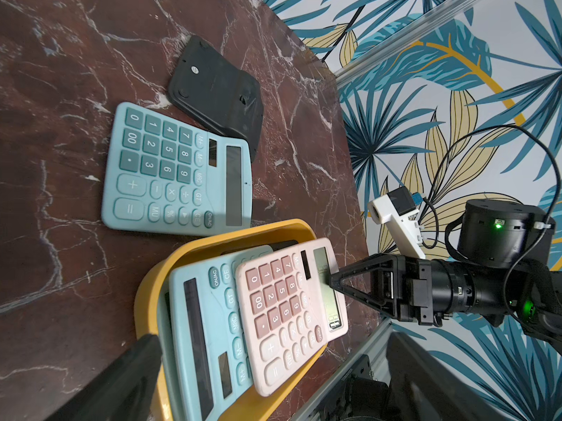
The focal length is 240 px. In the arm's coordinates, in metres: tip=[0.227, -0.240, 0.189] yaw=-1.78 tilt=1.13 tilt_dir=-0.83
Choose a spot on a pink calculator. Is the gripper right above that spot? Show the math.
Pink calculator: at (293, 312)
Spot straight below the gripper: (111, 321)
Error right in the picture ≈ 0.152 m
Error up in the picture ≈ 0.004 m
Picture right, in the arm's axes = (cos(yaw), sin(yaw)) = (cos(-1.78), sin(-1.78)) = (-0.208, -0.978)
Picture up, in the arm's axes = (-sin(yaw), cos(yaw)) = (0.978, -0.208)
Move = error right × picture right + error up × picture up = 0.152 × (-0.208, -0.978) + 0.004 × (0.978, -0.208) = (-0.028, -0.149) m
Target = tip + move = (0.227, -0.240) + (-0.028, -0.149) = (0.199, -0.389) m
Length of the move = √((-0.028)² + (-0.149)²) = 0.152 m
Lined up (within 0.02 m)? 0.152 ≥ 0.02, so no
